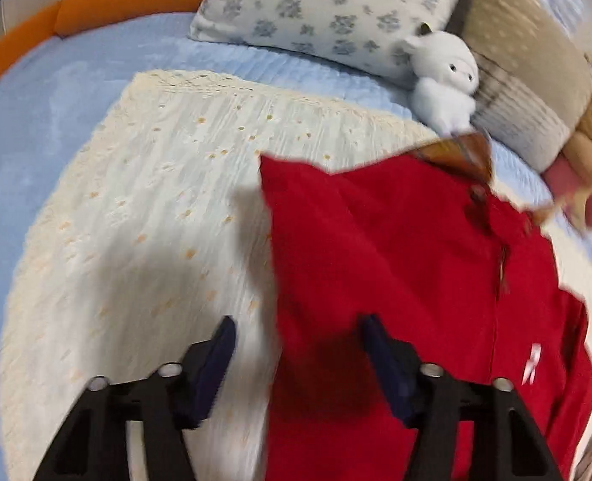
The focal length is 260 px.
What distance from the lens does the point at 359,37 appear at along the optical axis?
0.287 m

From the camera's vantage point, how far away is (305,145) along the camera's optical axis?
0.772ft

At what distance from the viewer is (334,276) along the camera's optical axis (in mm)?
135

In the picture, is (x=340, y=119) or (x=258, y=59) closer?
(x=340, y=119)

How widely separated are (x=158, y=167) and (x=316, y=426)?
0.219 meters

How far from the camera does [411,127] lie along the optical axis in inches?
11.38

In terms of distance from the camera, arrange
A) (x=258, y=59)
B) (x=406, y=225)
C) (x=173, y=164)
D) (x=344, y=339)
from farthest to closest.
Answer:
(x=258, y=59) → (x=173, y=164) → (x=406, y=225) → (x=344, y=339)

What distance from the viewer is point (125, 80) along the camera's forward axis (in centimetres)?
24.4

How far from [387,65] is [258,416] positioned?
1.495ft

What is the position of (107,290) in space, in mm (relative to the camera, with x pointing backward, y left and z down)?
(-146, 131, 33)

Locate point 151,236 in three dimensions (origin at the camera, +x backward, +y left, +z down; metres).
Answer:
(-0.169, 0.104, -0.004)

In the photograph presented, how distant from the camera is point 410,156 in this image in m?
0.183

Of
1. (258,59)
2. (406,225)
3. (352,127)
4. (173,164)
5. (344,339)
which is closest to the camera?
(344,339)

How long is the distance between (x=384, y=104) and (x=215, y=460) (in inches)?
17.05

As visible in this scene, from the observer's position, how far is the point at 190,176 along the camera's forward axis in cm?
19.5

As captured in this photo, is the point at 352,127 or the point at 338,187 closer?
the point at 338,187

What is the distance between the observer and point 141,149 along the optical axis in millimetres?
196

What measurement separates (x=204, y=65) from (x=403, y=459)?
0.457 meters

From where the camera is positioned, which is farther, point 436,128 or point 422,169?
point 436,128

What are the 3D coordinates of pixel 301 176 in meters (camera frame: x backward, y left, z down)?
(-0.168, -0.003, -0.042)

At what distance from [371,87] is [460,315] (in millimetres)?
353

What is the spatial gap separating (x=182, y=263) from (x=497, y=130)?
21.79 inches

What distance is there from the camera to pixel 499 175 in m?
0.335
